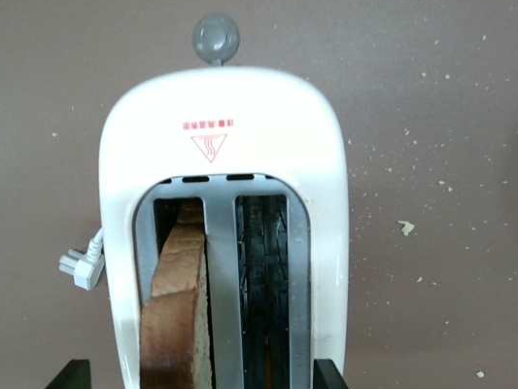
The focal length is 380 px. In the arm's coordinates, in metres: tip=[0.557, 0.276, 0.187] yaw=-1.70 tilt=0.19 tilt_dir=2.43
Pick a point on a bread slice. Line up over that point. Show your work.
Bread slice: at (175, 342)
Where the gripper would land: (203, 367)
Error right in the picture: about -0.005 m
Error up in the picture: about 0.027 m
Picture right, in the arm's axes = (cos(yaw), sin(yaw)) = (cos(-1.70), sin(-1.70)) = (-0.129, -0.992)
Picture up, in the arm's axes = (-sin(yaw), cos(yaw)) = (0.992, -0.129)
Move = error right * picture right + error up * picture up = -0.005 * (-0.129, -0.992) + 0.027 * (0.992, -0.129) = (0.027, 0.001) m
New position = tip + move = (0.557, 0.276) + (0.027, 0.001) = (0.584, 0.277) m
Distance to move = sqrt(0.027^2 + 0.001^2) = 0.027 m
Lined up to begin with (within 0.02 m)? 0.027 >= 0.02, so no
